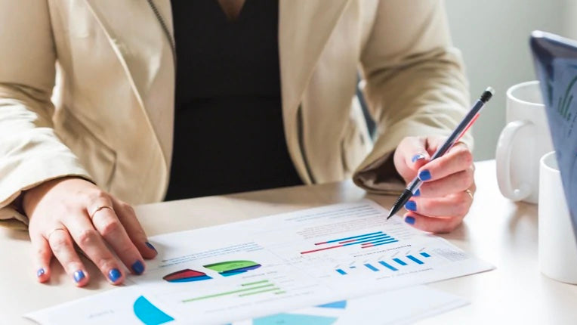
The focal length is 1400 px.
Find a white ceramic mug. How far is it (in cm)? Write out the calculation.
Pixel: (556, 227)
Edge pixels: (545, 155), (564, 282)
Span in the image = √((564 - 545)² + (282 - 155)²) = 128 px
Physical span ≈ 9.5 cm
Depth = focal length × physical span / span in the image = 1400 × 9.5 / 128 = 103.9 cm
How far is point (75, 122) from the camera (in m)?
1.407
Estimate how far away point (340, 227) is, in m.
1.148
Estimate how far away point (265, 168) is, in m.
1.464
